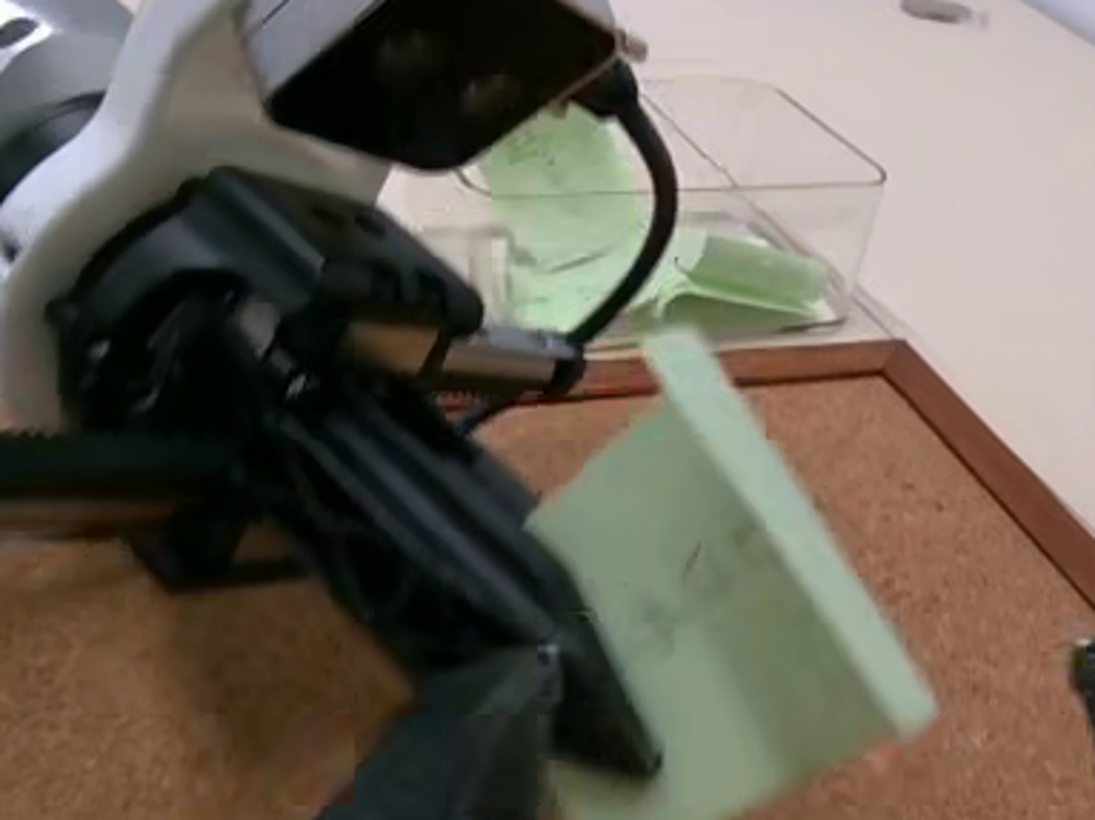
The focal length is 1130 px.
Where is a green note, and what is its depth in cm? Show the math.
Location: (767, 670)
Edge pixels: (595, 457), (767, 798)
Size in pixels = sqrt((767 - 595)^2 + (798 - 457)^2) = 382 px
Actual size: about 5.1 cm
Depth = focal length * actual size / size in pixels = 1130 * 5.1 / 382 = 15.1 cm
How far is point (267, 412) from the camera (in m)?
0.156
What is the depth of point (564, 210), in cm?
39.1
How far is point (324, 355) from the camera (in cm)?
15.8
